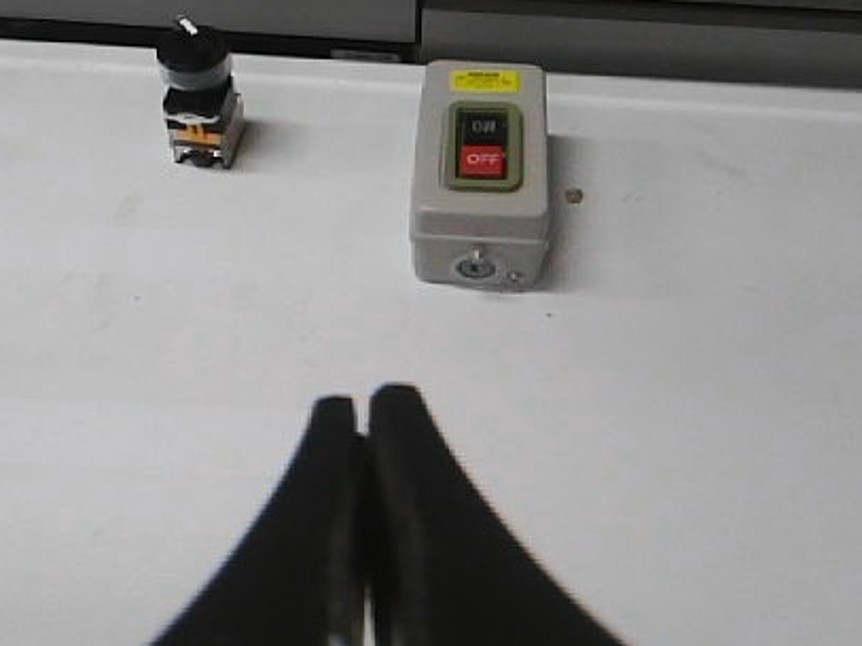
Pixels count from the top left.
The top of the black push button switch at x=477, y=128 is 5 centimeters above the table.
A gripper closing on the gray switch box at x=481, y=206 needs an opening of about 6 centimeters.
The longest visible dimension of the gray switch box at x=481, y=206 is 11 centimeters.
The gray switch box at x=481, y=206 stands 5 centimeters high.
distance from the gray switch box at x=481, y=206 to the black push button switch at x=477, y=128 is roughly 4 centimeters
